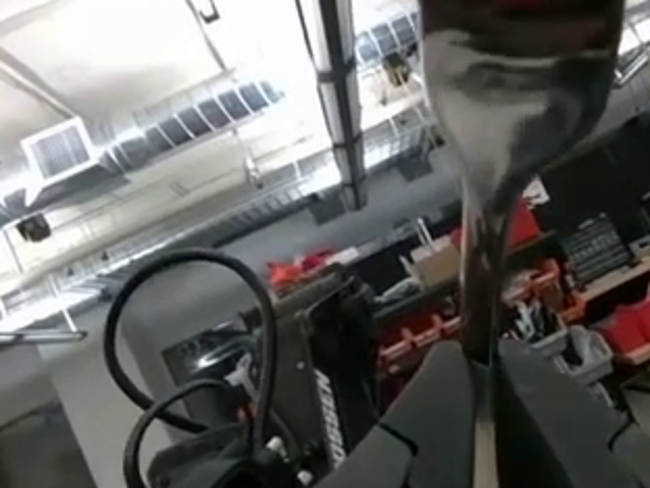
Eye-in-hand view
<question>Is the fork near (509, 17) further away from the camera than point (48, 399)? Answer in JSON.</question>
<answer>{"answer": false}</answer>
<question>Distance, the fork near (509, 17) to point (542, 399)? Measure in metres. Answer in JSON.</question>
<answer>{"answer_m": 0.05}</answer>
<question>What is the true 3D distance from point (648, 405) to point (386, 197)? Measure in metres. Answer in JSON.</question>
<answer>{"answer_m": 2.33}</answer>
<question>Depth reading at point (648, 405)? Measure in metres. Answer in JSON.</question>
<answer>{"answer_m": 3.55}</answer>
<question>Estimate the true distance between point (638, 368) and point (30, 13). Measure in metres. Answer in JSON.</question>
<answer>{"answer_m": 2.79}</answer>
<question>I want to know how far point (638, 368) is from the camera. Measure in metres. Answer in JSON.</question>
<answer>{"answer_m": 2.01}</answer>
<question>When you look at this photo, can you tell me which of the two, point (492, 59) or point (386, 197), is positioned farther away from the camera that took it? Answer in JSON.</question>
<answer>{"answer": "point (386, 197)"}</answer>
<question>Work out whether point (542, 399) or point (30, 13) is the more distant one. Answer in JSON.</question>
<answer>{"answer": "point (30, 13)"}</answer>
